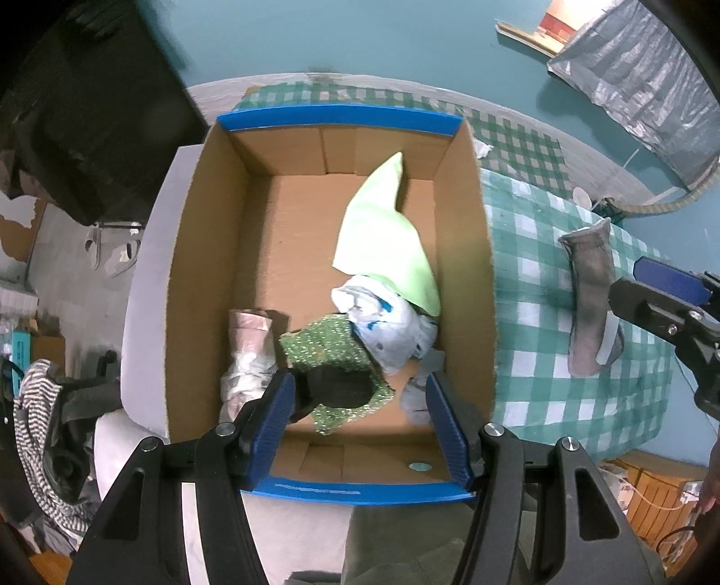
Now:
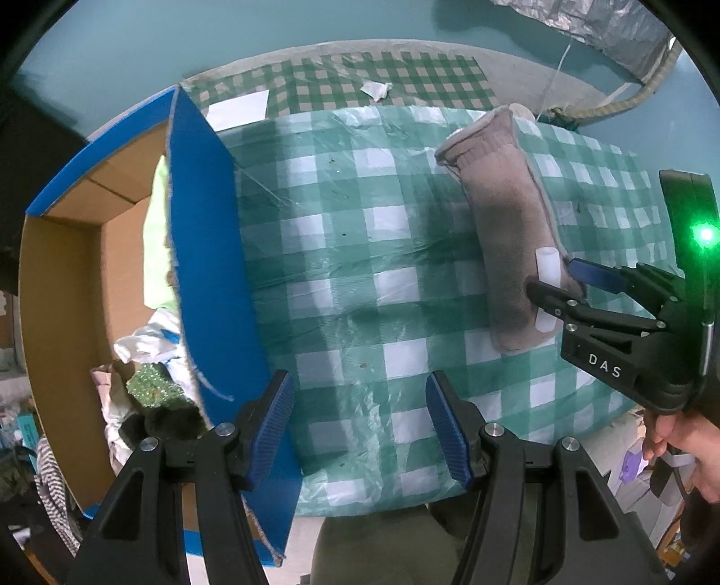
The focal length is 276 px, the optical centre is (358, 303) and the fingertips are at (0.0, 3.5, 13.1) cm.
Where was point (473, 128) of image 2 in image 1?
[594, 229]
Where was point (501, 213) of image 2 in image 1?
[594, 286]
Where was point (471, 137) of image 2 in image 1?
[591, 234]
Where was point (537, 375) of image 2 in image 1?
[585, 397]
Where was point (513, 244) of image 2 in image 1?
[597, 306]
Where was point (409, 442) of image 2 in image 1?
[511, 426]
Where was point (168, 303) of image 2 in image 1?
[379, 275]
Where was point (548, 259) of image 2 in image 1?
[613, 320]
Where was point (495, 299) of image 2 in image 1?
[578, 338]
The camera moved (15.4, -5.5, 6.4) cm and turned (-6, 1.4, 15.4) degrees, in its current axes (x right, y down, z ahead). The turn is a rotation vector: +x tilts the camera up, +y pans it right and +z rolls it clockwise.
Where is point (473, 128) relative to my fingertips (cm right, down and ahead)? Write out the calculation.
Match in image 1: (594, 229)
Lens distortion: too large to triangulate
Depth by eye: about 15.5 cm
Right of the camera: about 8.1 cm
Down from the camera: about -12.4 cm
From the fingertips = (right, down, depth) - fingertips = (8.1, -12.4, 15.5) - (0.0, 3.5, 13.1) = (8.1, -15.9, 2.4) cm
Between the fingers? no
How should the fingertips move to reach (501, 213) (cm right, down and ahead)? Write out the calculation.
Match in image 1: (594, 286)
Lens distortion: too large to triangulate
Depth by eye: about 16.9 cm
Right of the camera: about 10.1 cm
Down from the camera: about -6.4 cm
From the fingertips = (right, down, depth) - fingertips = (10.1, -6.4, 16.9) - (0.0, 3.5, 13.1) = (10.1, -9.9, 3.8) cm
Between the fingers? no
